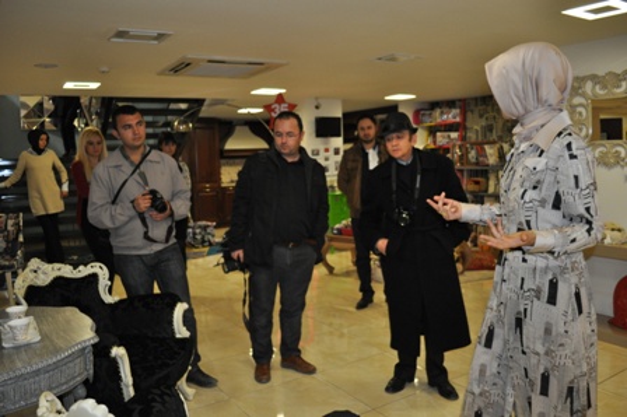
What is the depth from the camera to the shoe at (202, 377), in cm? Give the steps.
Opposite edges: (188, 372), (217, 383)
Actual size across the view ≈ 20.5 cm
Size in the image = √((217 - 188)² + (383 - 372)²) = 31 px
Focal length ≈ 520 px
Depth = focal length · actual size / size in the image = 520 · 20.5 / 31 = 343.9 cm
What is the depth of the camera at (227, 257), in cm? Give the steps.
Opposite edges: (224, 235), (243, 271)
Actual size across the view ≈ 27.1 cm
Size in the image = √((243 - 224)² + (271 - 235)²) = 41 px
Depth = focal length · actual size / size in the image = 520 · 27.1 / 41 = 343.7 cm
